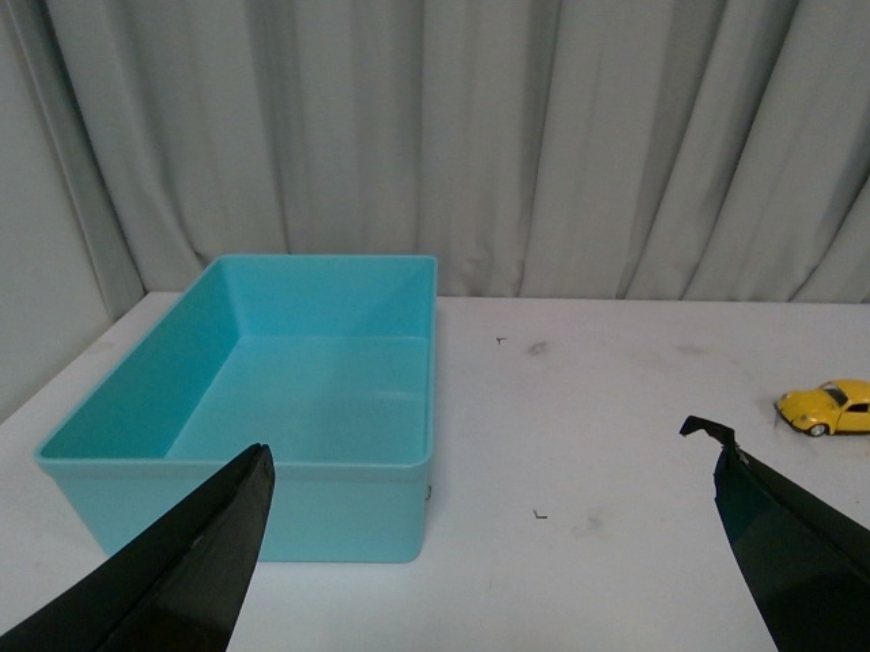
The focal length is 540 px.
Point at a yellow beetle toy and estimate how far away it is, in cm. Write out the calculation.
Position in the image: (825, 405)
Edges: (821, 384), (824, 433)
Apparent size = √((824 − 821)² + (433 − 384)²) = 49 px
Physical size ≈ 4.4 cm
Depth = focal length × physical size ÷ apparent size = 540 × 4.4 ÷ 49 = 48.5 cm
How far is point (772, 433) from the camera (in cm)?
49.5
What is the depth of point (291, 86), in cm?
56.1
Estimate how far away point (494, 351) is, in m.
0.62
